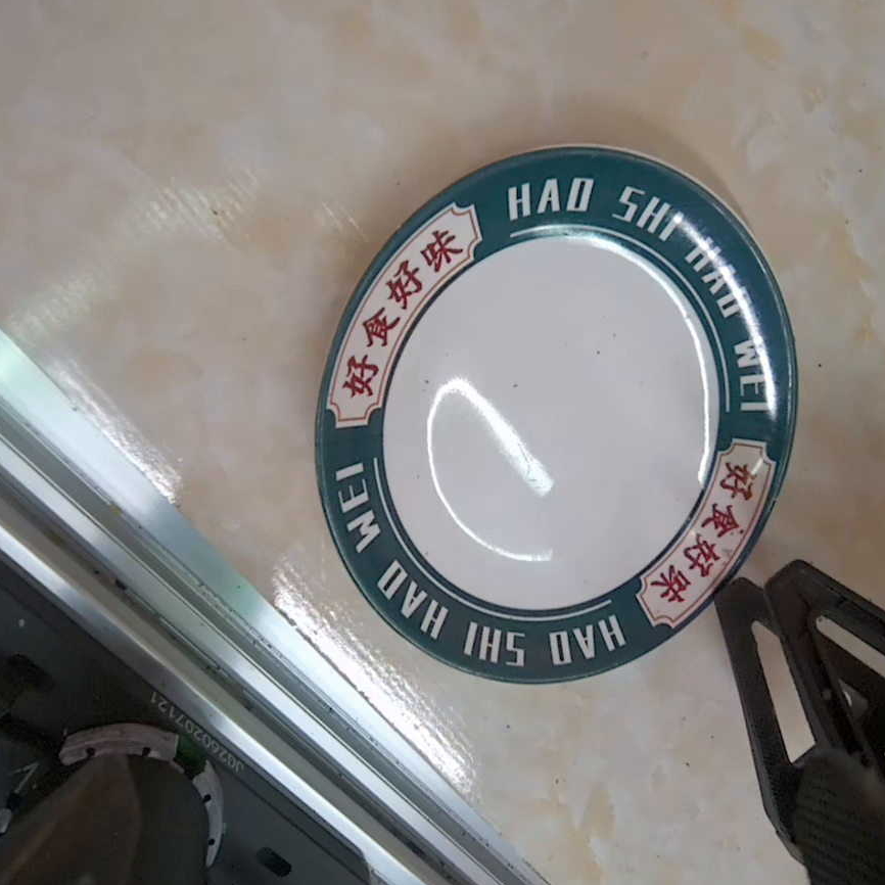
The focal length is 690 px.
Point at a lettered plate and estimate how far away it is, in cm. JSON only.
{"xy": [557, 412], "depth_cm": 25.9}
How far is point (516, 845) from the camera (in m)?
0.294
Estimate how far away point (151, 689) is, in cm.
23.8
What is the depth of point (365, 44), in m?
0.217
